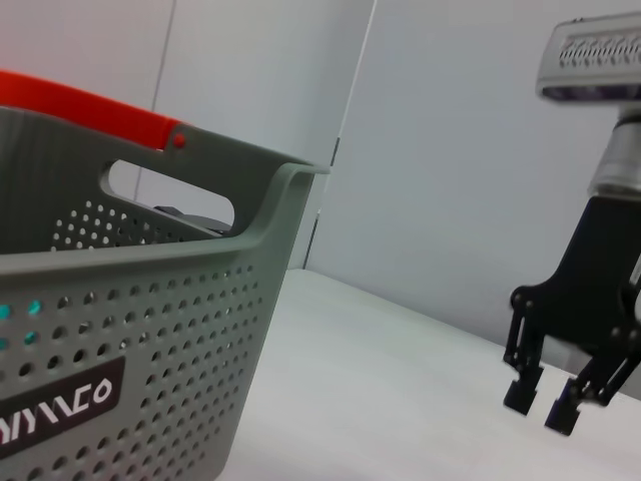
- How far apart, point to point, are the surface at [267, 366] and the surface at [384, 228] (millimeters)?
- 398 millimeters
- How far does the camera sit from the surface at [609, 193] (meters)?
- 0.311 meters
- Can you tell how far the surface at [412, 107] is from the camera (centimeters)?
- 87.1 centimeters
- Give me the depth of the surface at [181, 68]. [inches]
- 23.0 inches
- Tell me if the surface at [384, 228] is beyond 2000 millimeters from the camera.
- no
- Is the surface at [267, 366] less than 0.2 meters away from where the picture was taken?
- no
